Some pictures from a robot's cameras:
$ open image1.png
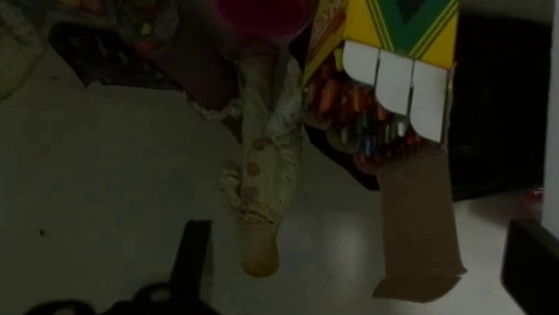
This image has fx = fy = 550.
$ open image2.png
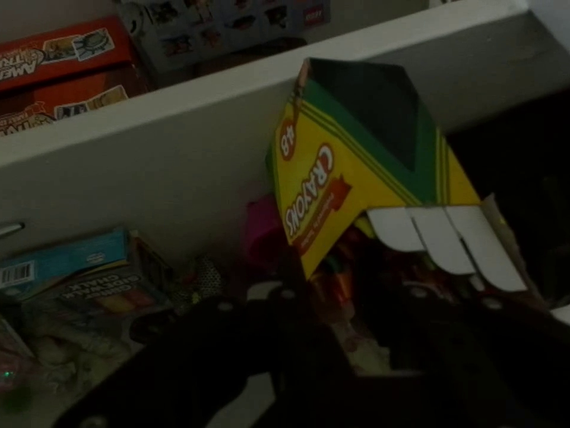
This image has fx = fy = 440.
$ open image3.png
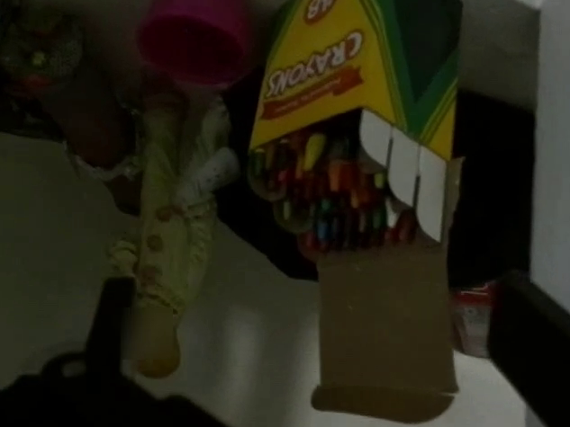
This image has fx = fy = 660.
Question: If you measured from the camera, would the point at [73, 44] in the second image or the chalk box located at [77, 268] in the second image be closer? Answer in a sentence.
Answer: The closer one is the chalk box located at [77, 268] in the second image.

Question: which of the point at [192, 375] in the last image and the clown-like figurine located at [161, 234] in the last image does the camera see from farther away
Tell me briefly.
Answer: The point at [192, 375] in the last image, I'd say.

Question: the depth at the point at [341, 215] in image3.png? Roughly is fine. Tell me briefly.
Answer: Depth: 308 mm.

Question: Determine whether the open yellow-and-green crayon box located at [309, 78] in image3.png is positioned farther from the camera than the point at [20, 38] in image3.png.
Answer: no

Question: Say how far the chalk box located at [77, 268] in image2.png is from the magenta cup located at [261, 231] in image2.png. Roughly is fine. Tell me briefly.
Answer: Estimated: 115 mm.

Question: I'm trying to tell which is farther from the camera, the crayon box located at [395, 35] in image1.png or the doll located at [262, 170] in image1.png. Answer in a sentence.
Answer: The doll is deeper.

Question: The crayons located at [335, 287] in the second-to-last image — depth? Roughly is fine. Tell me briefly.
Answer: Around 199 mm.

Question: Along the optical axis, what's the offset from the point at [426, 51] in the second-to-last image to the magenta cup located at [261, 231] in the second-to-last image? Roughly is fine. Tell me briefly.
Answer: Estimated 50 mm.

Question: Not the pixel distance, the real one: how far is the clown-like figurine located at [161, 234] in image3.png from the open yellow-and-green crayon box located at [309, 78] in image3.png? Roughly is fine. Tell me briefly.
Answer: About 146 mm apart.

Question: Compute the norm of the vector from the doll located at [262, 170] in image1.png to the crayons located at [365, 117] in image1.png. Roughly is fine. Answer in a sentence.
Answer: I'd say 139 mm.

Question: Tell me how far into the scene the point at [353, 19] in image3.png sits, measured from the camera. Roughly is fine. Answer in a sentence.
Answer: It's about 290 mm away.

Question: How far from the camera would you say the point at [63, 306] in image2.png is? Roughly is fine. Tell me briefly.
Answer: About 291 mm.

